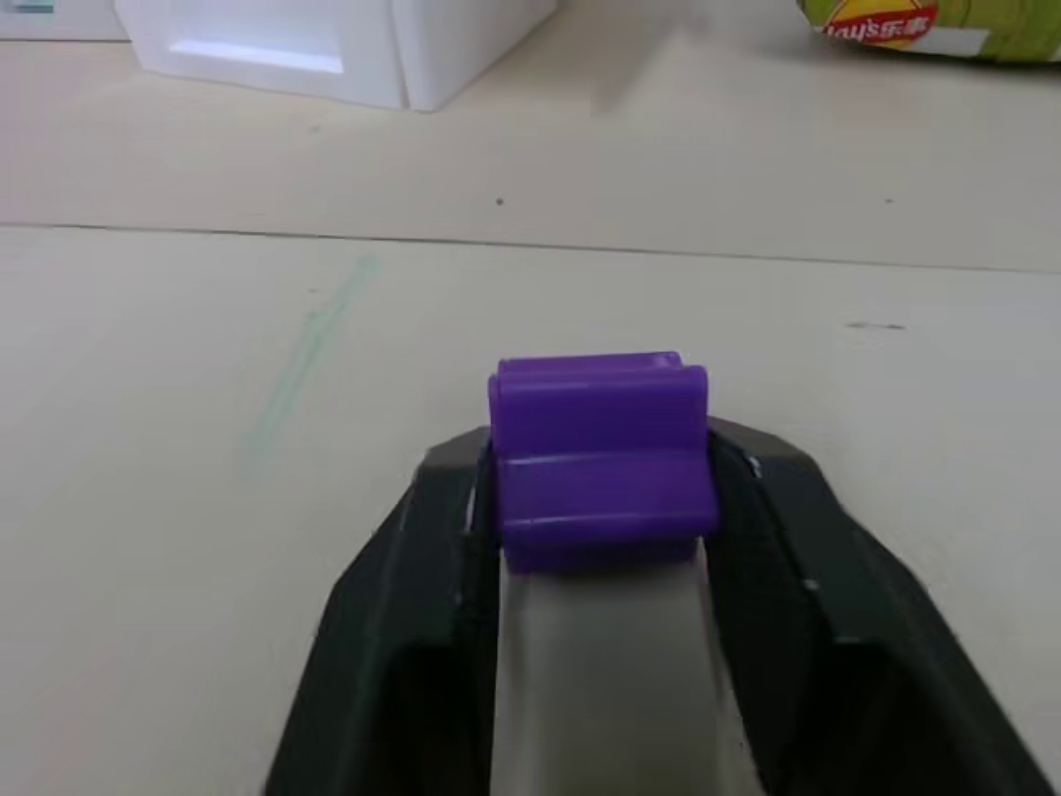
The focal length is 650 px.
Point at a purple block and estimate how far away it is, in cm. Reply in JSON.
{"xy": [605, 485], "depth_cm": 8.3}
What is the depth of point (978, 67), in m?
0.245
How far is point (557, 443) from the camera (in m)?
0.087
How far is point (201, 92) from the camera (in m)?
0.262
